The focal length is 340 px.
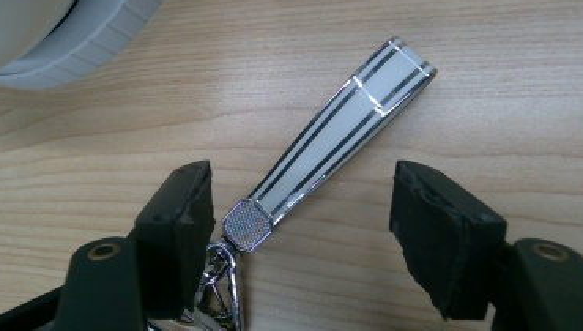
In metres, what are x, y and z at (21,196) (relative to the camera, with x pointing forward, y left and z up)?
(0.158, 0.130, -0.015)

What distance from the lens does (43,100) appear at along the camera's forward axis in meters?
0.16

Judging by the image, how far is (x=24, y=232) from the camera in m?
0.16

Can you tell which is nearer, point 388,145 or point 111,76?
point 388,145

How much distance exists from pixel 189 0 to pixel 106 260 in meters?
0.12

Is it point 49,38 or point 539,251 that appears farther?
point 49,38

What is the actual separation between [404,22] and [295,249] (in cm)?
9.0

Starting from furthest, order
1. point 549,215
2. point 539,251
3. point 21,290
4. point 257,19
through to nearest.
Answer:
1. point 21,290
2. point 257,19
3. point 549,215
4. point 539,251

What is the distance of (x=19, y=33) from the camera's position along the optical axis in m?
0.11

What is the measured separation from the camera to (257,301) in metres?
0.13

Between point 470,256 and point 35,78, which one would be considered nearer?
point 470,256

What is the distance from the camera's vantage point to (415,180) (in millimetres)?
84

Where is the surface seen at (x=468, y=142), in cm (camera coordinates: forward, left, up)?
(11.7, -5.9, 0.8)

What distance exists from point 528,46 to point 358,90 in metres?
0.06

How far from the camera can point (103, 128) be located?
0.15m

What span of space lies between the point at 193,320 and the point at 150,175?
0.200 feet

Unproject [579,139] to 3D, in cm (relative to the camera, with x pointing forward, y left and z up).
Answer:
(11.0, -8.9, 0.8)

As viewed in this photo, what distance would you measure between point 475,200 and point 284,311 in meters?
0.08

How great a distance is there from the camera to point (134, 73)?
5.73 inches

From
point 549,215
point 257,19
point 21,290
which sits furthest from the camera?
point 21,290

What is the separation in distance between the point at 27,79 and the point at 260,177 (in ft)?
0.37

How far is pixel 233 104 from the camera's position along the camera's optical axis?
5.32 inches

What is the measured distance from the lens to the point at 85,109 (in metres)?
0.15
